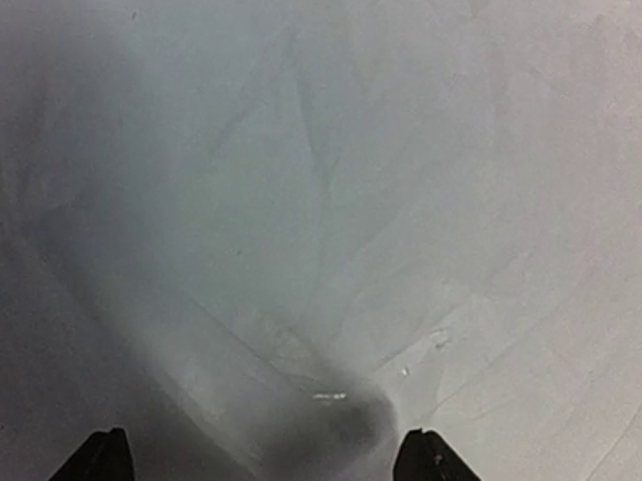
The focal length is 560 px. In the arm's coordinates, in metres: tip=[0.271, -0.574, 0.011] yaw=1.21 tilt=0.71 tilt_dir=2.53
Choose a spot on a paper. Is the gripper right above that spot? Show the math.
Paper: at (222, 125)
Where the gripper would land: (269, 452)
Offset right in the picture ≈ -0.010 m
Offset up in the picture ≈ 0.063 m
Picture right, in the arm's axes = (cos(yaw), sin(yaw)) = (cos(1.21), sin(1.21)) = (0.353, 0.936)
Picture up, in the arm's axes = (-sin(yaw), cos(yaw)) = (-0.936, 0.353)
Move = offset right × picture right + offset up × picture up = -0.010 × (0.353, 0.936) + 0.063 × (-0.936, 0.353) = (-0.062, 0.013) m
New position = tip + move = (0.271, -0.574) + (-0.062, 0.013) = (0.209, -0.561) m
Distance to move = √((-0.062)² + 0.013²) = 0.063 m
Lined up (within 0.02 m)? 0.063 ≥ 0.02, so no
